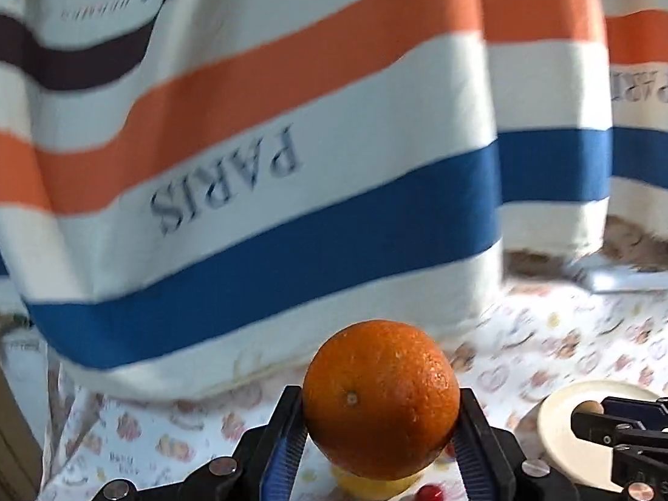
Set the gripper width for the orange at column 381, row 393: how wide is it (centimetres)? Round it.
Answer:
Maybe 4 centimetres.
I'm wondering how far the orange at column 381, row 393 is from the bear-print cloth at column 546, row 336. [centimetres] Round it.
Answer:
Estimated: 33 centimetres.
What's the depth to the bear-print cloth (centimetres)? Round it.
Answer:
I'd say 37 centimetres.
